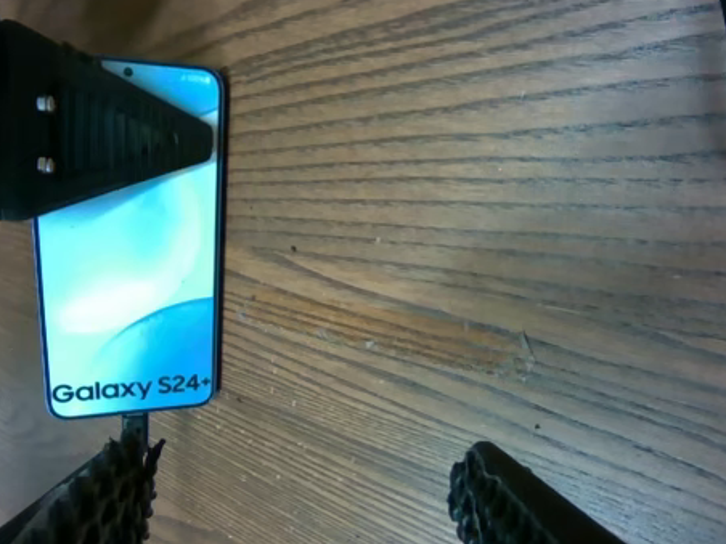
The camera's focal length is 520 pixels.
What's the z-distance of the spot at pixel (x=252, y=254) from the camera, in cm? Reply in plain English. About 22.9 centimetres.
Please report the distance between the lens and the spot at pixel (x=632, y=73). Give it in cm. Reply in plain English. Estimated at 15.0 centimetres.
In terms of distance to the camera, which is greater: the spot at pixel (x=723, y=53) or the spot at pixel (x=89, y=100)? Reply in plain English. the spot at pixel (x=89, y=100)
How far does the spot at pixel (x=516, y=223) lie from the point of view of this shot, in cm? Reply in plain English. Depth: 17.2 centimetres.
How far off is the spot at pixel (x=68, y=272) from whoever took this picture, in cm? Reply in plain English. That's 21.8 centimetres.
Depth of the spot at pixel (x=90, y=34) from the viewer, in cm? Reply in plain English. Somewhere near 25.6 centimetres.
